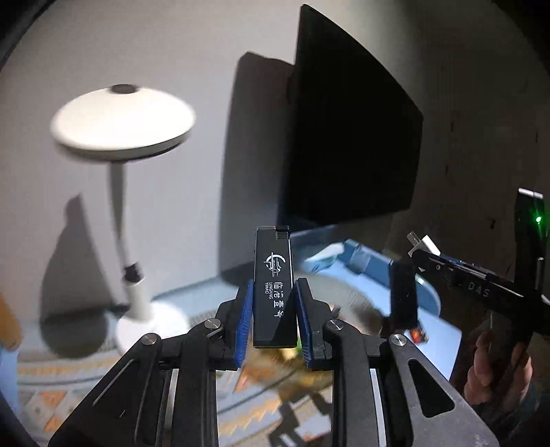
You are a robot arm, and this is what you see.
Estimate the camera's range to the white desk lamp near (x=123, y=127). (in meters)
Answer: 0.129 meters.
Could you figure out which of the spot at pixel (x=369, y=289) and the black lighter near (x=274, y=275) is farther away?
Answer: The spot at pixel (x=369, y=289).
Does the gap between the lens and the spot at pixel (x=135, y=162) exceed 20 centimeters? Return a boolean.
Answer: True
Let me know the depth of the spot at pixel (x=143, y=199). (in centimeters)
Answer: 33.6 centimeters.
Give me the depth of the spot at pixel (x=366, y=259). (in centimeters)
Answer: 60.8 centimeters.
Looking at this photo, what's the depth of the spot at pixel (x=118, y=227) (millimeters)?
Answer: 264 millimeters.
